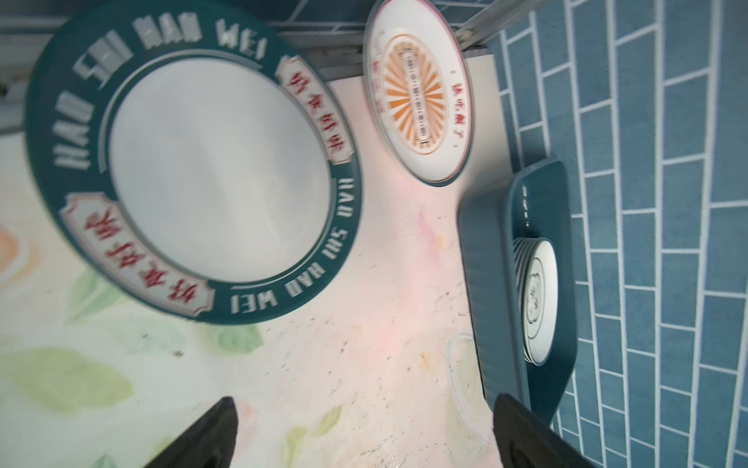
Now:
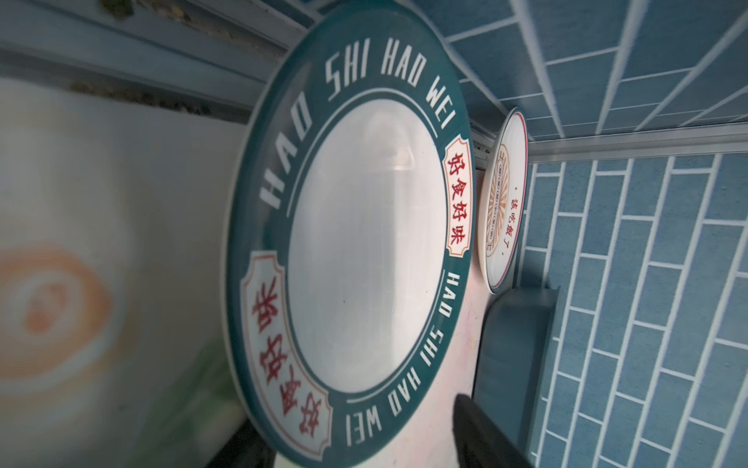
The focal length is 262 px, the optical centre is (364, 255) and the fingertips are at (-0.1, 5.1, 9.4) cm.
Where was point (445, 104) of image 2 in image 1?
[248, 37]
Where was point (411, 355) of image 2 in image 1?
[312, 254]
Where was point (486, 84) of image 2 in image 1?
out of view
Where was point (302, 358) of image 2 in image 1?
[167, 257]
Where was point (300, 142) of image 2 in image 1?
[87, 122]
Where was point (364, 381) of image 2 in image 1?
[253, 274]
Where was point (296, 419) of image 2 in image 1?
[164, 292]
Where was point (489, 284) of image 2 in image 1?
[423, 180]
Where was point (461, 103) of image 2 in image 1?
[265, 28]
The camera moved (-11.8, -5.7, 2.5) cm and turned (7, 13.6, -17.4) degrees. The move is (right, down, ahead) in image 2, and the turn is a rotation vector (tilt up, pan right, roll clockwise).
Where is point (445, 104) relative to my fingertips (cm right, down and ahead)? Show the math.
Same point in image 1: (248, 37)
Lens distortion: small
With the camera's turn undone = (248, 37) rotated by (-7, -13.6, 17.4) degrees = (252, 34)
Parallax in x = 252 - 445 = -193 px
Pixels from centre = 252 - 364 = -112 px
Depth = (focal length × move right - pixels from centre × move ahead) / parallax = (262 × (-11.8) - (-112) × 2.5) / (-193) = (-3091.6 - (-280)) / (-193) = -2811.6 / (-193) = 14.6 cm
Right of the camera ≈ 4.6 cm
Down from the camera ≈ -7.9 cm
From the fingertips = (right, down, depth) - fingertips = (4.6, -7.9, 14.6) - (-0.1, 5.1, 9.4) = (4.7, -13.0, 5.2) cm
Would the fingertips close on that exact spot? no
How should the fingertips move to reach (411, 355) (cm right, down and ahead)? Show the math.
Same point in image 1: (312, 254)
Lens distortion: small
With the camera's turn undone = (312, 254) rotated by (-7, -13.6, 17.4) degrees = (241, 260)
Parallax in x = 241 - 411 = -170 px
Pixels from centre = 241 - 364 = -123 px
Depth = (focal length × move right - pixels from centre × move ahead) / parallax = (262 × (-11.8) - (-123) × 2.5) / (-170) = (-3091.6 - (-307.5)) / (-170) = -2784.1 / (-170) = 16.4 cm
Right of the camera ≈ 3.0 cm
Down from the camera ≈ 5.8 cm
From the fingertips = (right, down, depth) - fingertips = (3.0, 5.8, 16.4) - (-0.1, 5.1, 9.4) = (3.1, 0.7, 7.0) cm
Would the fingertips close on that exact spot? no
